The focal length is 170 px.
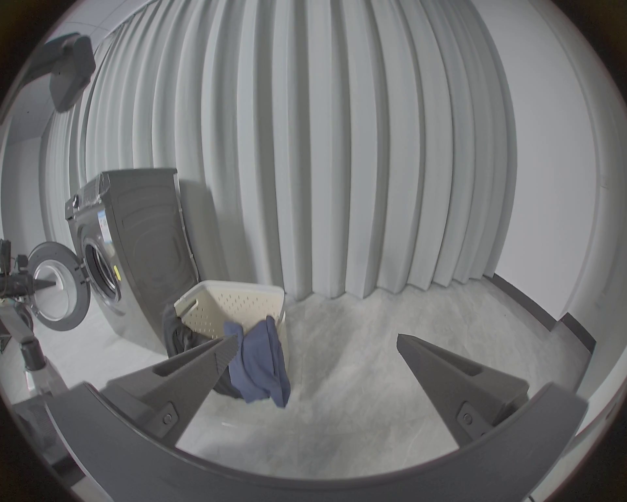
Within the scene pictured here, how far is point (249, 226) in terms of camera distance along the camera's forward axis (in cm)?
94.2

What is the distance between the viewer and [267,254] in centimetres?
93.7

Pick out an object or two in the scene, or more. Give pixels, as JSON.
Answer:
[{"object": "dark skirting board", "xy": [542, 313]}]

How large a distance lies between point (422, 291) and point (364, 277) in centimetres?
49.4

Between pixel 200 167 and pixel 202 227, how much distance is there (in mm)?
350

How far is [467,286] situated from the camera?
1.053 meters

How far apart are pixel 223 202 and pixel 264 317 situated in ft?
2.064

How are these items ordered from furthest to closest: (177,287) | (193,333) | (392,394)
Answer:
(177,287) > (392,394) > (193,333)

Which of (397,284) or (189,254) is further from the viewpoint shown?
(397,284)

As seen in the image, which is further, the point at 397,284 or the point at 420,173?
the point at 397,284

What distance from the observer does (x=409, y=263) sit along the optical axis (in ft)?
3.322

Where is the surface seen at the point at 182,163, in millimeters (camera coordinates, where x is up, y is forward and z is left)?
(483, 729, 724)

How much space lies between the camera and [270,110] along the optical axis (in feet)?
2.312

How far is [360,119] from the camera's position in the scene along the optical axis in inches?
27.76

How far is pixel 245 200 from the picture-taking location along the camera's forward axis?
89.5cm

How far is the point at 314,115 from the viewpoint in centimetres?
72.1

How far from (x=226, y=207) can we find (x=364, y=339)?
0.988 metres

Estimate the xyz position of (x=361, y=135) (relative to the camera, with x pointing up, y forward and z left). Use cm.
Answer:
(58.2, 73.7, -23.8)
